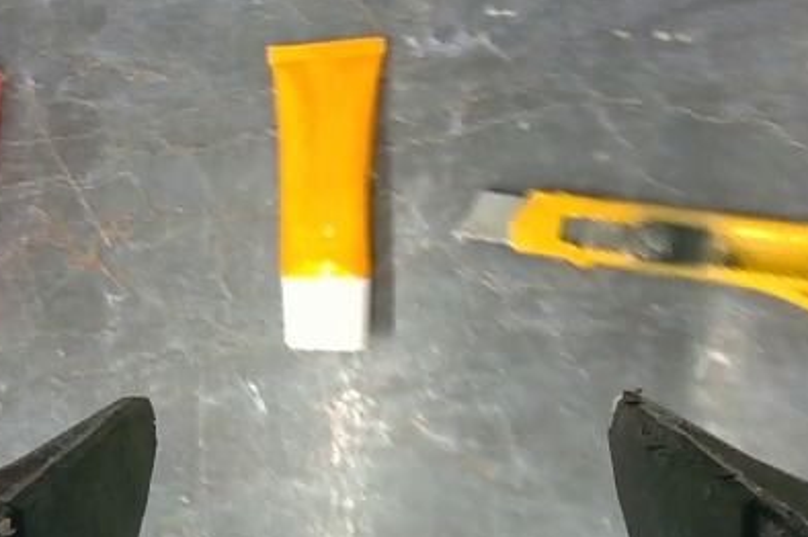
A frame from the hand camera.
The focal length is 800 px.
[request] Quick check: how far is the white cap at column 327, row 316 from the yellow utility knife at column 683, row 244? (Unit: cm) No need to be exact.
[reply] Best guess: 13 cm.
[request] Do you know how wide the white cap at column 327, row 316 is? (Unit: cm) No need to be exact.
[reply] 3 cm
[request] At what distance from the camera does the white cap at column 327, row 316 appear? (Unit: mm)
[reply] Roughly 303 mm.
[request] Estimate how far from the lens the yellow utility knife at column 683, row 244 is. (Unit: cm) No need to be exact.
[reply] 27 cm or so.
